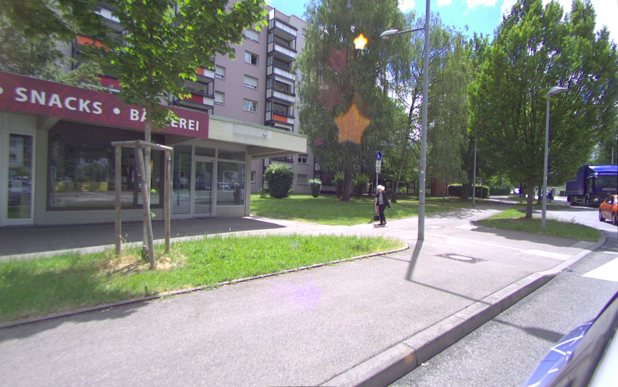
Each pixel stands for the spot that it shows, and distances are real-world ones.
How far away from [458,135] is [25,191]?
2520cm

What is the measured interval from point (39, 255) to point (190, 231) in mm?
3985

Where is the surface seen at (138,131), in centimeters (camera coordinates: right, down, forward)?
(-578, -196, 1114)

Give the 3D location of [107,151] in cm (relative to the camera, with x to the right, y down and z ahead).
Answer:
(-1078, -199, 1741)

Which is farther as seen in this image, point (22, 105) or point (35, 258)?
point (22, 105)

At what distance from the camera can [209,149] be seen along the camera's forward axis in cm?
1432

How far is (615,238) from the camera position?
10562mm

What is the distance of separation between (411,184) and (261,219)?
37.1m

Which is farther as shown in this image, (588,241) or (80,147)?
(80,147)

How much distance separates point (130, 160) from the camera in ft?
60.6

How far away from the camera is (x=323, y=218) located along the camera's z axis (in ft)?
44.5

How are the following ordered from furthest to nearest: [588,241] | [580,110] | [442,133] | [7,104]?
[442,133]
[580,110]
[588,241]
[7,104]

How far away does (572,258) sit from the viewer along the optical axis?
7070 millimetres

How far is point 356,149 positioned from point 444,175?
682 centimetres

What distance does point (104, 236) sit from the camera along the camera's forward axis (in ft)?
26.9

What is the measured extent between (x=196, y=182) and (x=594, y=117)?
16.9 m

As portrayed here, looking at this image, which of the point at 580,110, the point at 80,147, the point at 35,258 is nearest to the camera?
the point at 35,258

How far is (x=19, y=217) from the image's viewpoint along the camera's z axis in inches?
353

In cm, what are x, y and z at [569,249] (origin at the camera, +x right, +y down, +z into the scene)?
(682, 147, 824)

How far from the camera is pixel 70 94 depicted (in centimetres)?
746

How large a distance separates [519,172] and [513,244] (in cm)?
798

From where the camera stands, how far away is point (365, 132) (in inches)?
950

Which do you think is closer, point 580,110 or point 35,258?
point 35,258
